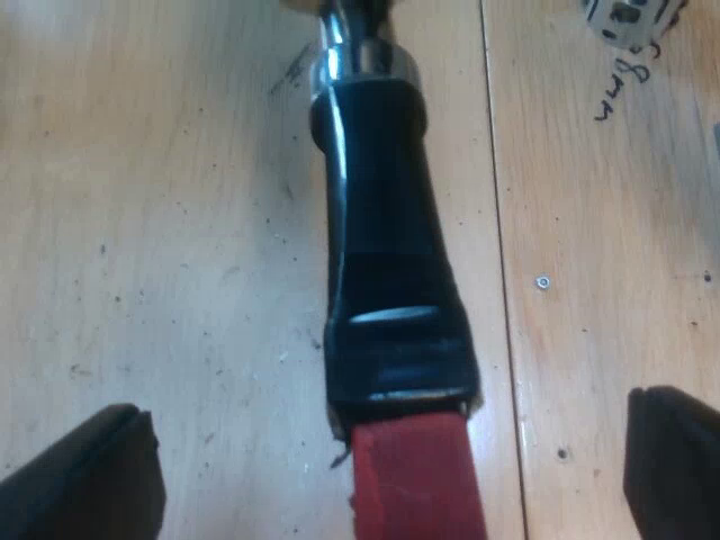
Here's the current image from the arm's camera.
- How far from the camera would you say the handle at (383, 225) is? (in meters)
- About 0.12 meters.
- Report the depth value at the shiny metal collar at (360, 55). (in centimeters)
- It's about 14 centimeters away.
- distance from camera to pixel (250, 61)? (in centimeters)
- Somewhere near 33 centimeters.
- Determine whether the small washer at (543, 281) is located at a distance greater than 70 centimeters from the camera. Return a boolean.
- false
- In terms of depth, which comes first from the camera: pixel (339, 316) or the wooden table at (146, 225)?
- Pixel (339, 316) is the nearer one.
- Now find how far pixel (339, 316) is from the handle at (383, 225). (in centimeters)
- Straight line: 2 centimeters.
